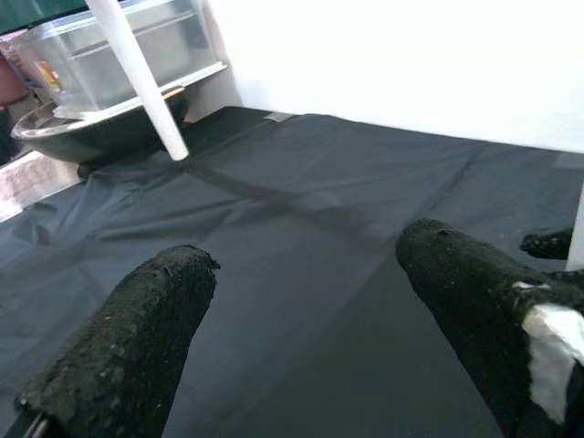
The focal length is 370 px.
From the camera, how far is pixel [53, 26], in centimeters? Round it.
It's about 51 centimeters away.

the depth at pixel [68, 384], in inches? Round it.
2 inches from the camera.

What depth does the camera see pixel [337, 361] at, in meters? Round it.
Maybe 0.26 meters.

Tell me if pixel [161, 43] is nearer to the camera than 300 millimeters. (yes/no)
no

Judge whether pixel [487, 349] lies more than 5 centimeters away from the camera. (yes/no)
yes

